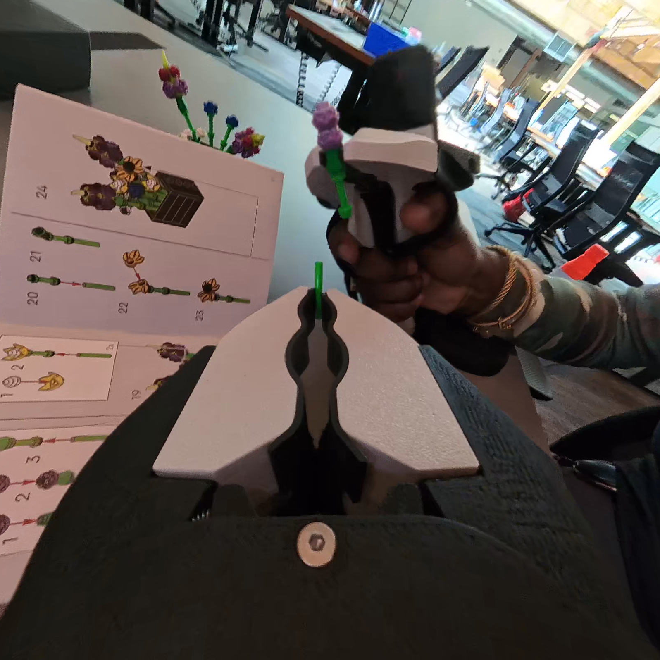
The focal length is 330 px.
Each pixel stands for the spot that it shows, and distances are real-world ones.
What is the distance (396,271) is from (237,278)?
93 millimetres

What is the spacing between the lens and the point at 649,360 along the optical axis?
0.327m

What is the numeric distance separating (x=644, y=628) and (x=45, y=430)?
0.318m

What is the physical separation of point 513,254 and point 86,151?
11.06 inches

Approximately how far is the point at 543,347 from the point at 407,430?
0.988ft

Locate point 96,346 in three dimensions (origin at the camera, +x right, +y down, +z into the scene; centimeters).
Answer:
(-10.9, 0.7, 15.2)

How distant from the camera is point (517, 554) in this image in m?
0.054

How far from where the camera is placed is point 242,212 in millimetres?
179

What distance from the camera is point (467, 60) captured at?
174.8 centimetres

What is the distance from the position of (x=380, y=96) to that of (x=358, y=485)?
9.82 inches

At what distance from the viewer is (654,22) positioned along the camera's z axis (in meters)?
4.452

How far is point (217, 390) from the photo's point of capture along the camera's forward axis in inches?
3.17

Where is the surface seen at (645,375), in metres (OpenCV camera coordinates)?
(2.015, 0.282, 2.213)

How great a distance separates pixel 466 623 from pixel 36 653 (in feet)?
0.173

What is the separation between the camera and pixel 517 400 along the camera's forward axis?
28.2cm

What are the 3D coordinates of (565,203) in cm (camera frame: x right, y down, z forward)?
(193.4, -104.6, 275.7)

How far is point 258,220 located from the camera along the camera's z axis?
18.3 centimetres

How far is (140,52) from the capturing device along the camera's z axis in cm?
43.3

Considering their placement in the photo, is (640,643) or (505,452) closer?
(640,643)
